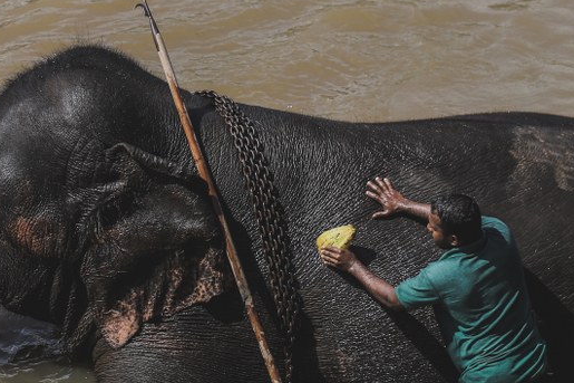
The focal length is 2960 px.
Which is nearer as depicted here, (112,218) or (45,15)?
(112,218)

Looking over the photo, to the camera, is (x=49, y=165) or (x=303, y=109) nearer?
(x=49, y=165)

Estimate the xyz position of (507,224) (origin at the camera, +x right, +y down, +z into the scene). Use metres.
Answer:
(0.88, 0.13, 11.81)

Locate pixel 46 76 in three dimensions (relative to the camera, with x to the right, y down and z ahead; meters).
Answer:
(-0.95, -0.45, 11.65)

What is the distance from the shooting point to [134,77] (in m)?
11.9

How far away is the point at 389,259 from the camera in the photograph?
11.8 m

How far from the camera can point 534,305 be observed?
11794 millimetres

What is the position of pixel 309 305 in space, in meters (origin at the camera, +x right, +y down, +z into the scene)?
(0.09, 0.46, 11.87)

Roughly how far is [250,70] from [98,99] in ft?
21.3

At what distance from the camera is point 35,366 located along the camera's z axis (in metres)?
12.9

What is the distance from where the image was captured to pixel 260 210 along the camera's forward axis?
1158cm

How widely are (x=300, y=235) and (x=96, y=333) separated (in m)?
0.94

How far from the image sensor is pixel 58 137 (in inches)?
450

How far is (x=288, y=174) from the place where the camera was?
11.9 metres

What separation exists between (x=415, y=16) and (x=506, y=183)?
7.45 meters

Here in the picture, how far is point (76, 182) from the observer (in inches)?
452

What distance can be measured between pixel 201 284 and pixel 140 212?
377 millimetres

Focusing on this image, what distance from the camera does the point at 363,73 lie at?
1806 centimetres

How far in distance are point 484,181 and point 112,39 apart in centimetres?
712

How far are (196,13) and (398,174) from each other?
24.7 feet

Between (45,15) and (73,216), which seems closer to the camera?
(73,216)
